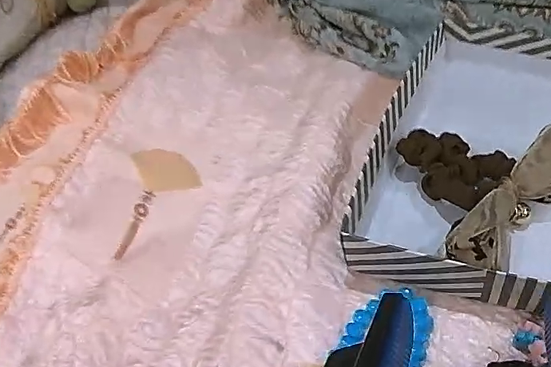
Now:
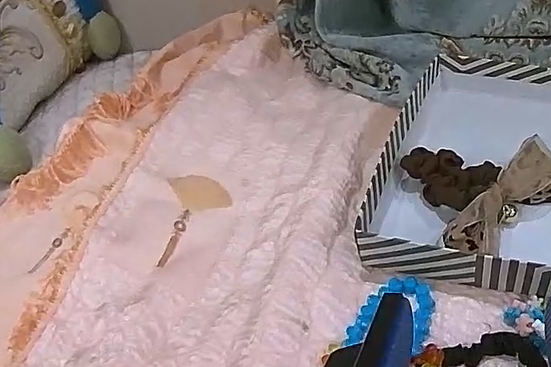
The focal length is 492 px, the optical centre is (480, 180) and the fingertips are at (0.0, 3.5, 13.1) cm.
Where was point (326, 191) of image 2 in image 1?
[307, 178]
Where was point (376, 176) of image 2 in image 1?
[368, 163]
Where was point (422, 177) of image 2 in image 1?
[422, 165]
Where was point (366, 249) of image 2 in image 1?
[353, 254]
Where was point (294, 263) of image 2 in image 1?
[268, 266]
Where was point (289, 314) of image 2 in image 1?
[261, 331]
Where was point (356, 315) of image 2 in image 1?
[343, 328]
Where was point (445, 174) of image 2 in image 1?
[448, 163]
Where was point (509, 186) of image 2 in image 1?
[523, 182]
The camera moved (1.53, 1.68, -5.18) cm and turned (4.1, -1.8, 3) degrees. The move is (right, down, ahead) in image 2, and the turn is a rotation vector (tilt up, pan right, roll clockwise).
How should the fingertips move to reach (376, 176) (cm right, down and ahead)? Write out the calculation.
In image 1: (368, 163)
Lens distortion: small
With the camera's turn undone = (368, 163) rotated by (-4.1, 1.8, -3) degrees = (384, 204)
Disparity in y = 204 - 176 = 28 px
Pixels from centre = 204 - 180 = 24 px
Depth = (focal length × move down - pixels from centre × move ahead) / disparity = (492 × 1.68 - 24 × (-5.18)) / 28 = (826.56 - (-124.32)) / 28 = 950.88 / 28 = 34.0 cm
Right of the camera = (x - centre x) × depth / focal length = (376 - 480) × 34.0 / 492 = -7.2 cm
Down from the camera = (y - centre y) × depth / focal length = (176 - 180) × 34.0 / 492 = -0.3 cm
Offset = (right, down, depth) - fingertips = (-7.2, -0.3, 34.0) - (0.0, 3.5, 13.1) = (-7.2, -3.8, 20.9) cm
Between the fingers? no
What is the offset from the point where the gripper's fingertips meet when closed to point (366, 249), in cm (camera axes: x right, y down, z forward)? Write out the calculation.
In image 1: (353, 254)
Lens distortion: small
With the camera's turn undone = (353, 254) rotated by (-4.1, 1.8, -3) degrees = (373, 296)
Disparity in y = 296 - 249 = 47 px
Pixels from centre = 296 - 180 = 116 px
Depth = (focal length × move down - pixels from centre × move ahead) / disparity = (492 × 1.68 - 116 × (-5.18)) / 47 = (826.56 - (-600.88)) / 47 = 1427.44 / 47 = 30.4 cm
Right of the camera ≈ -7.2 cm
Down from the camera ≈ 4.4 cm
Offset = (right, down, depth) - fingertips = (-7.2, 4.4, 30.4) - (0.0, 3.5, 13.1) = (-7.2, 0.9, 17.3) cm
Between the fingers? no
